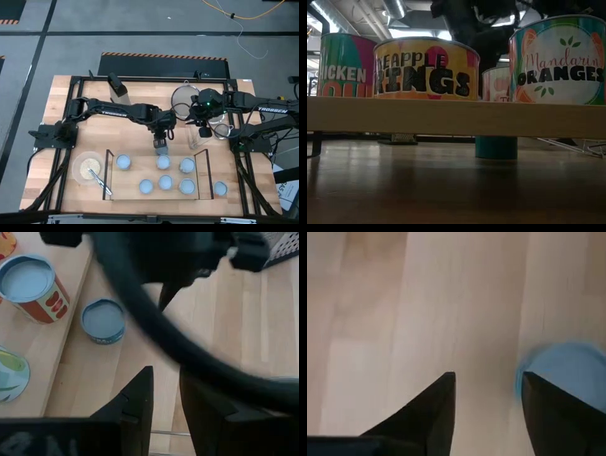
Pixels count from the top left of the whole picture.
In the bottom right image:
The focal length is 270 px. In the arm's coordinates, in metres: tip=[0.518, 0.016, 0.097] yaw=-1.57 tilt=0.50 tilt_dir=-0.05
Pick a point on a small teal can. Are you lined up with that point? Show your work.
Small teal can: pixel (576, 375)
Spot straight below the gripper: (473, 379)
Gap right in the picture: about 0.066 m
Gap up in the picture: about 0.002 m
Picture right, in the arm's axes = (cos(yaw), sin(yaw)) = (cos(-1.57), sin(-1.57)) = (0.001, -1.000)
Picture up, in the arm's axes = (-sin(yaw), cos(yaw)) = (1.000, 0.001)
Move = gap right * picture right + gap up * picture up = 0.066 * (0.001, -1.000) + 0.002 * (1.000, 0.001) = (0.002, -0.066) m
New position = tip + move = (0.518, 0.016) + (0.002, -0.066) = (0.520, -0.050) m
Distance to move = sqrt(0.002^2 + (-0.066)^2) = 0.066 m
Lined up (within 0.02 m)? 0.066 >= 0.02, so no
